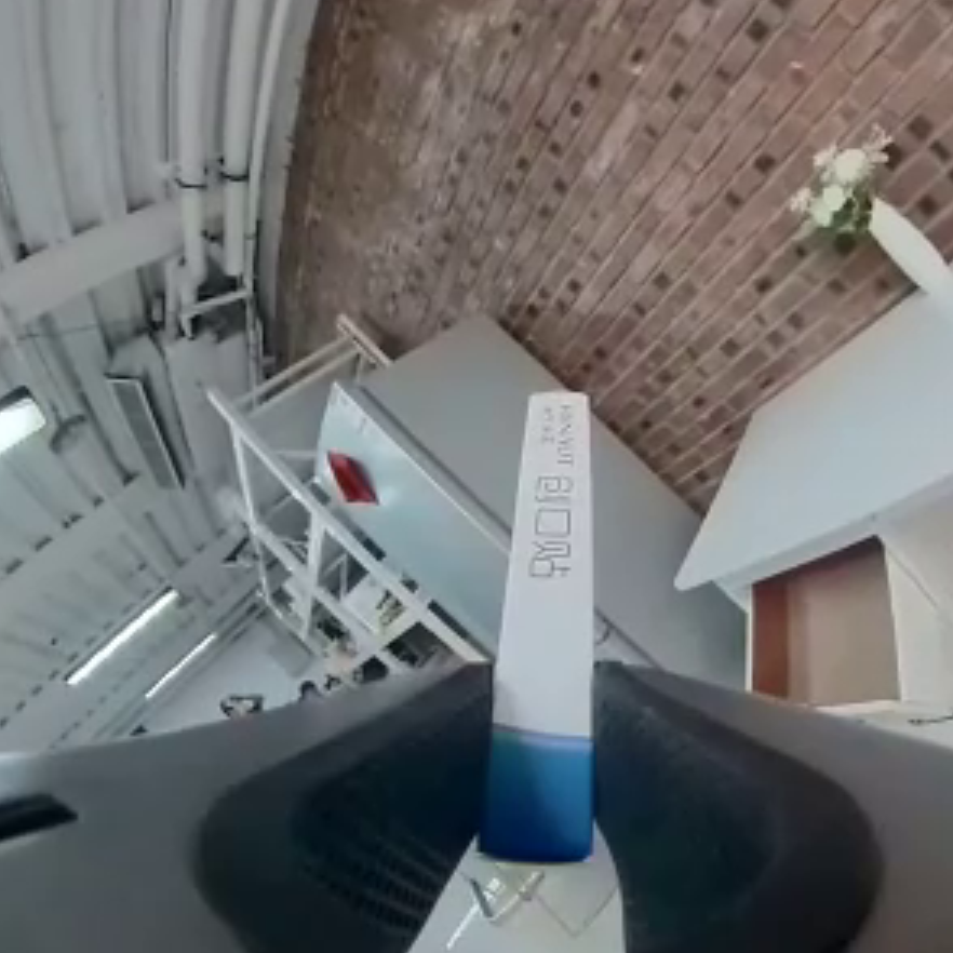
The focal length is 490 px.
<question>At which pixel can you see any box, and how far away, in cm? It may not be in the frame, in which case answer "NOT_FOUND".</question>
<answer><529, 627>, 11.5 centimetres</answer>
